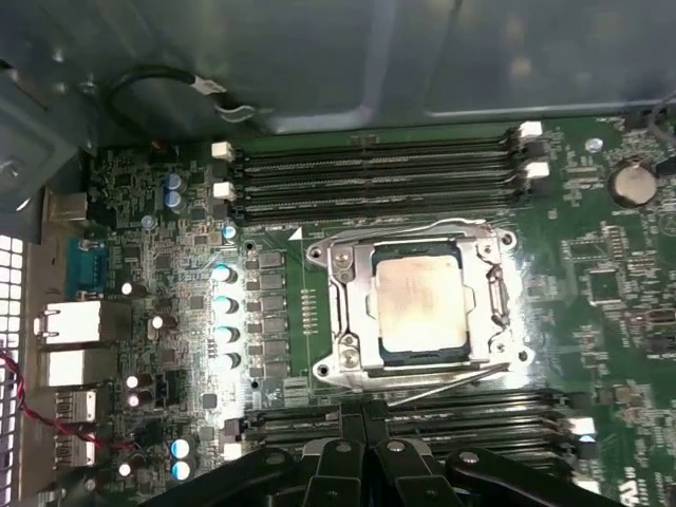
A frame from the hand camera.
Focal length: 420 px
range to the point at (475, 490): 10.3 cm.
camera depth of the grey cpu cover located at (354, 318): 19.5 cm.
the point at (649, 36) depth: 16.1 cm.
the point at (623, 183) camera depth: 20.5 cm.
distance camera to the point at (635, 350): 19.8 cm.
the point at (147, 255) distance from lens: 20.5 cm.
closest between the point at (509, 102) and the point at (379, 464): The point at (379, 464).
